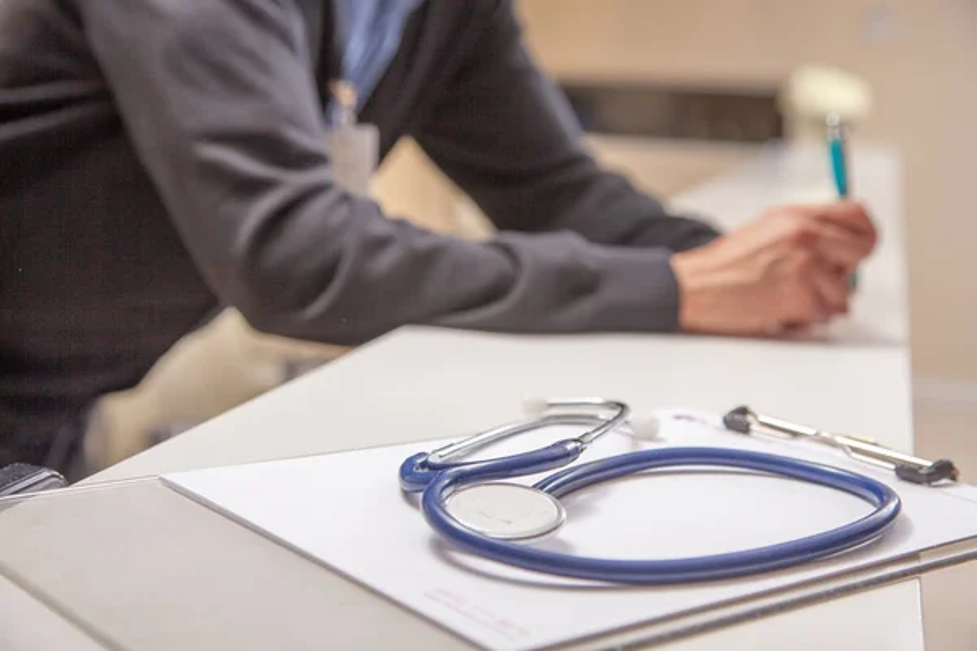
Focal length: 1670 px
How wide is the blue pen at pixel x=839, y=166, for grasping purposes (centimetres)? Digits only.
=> 1.1
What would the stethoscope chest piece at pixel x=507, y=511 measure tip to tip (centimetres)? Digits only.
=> 4.7
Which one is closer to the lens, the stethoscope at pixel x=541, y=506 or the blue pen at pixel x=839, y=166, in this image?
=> stethoscope
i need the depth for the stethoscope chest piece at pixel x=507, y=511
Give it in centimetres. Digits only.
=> 64.2
